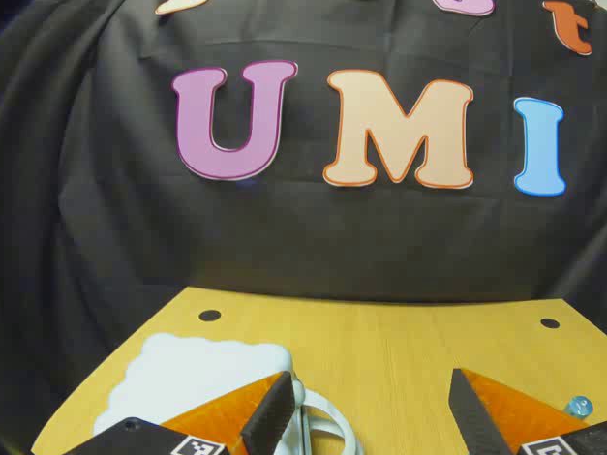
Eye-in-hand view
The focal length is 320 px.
Prompt: Please tell me the depth of the surface at [380, 73] as seen from the camera. Round it. Don't use digits.
Response: fifty-six centimetres

Prompt: Please tell me the depth of the surface at [410, 437] as seen from the camera. Round it. Don't use digits.
Response: thirty-four centimetres

Prompt: Please tell me the depth of the surface at [128, 218] as seen from the camera. Round it. Don't use digits.
Response: seventy-seven centimetres

Prompt: Please tell me the depth of the surface at [219, 83] as seen from the camera. Round it. Don't use digits.
Response: sixty-one centimetres

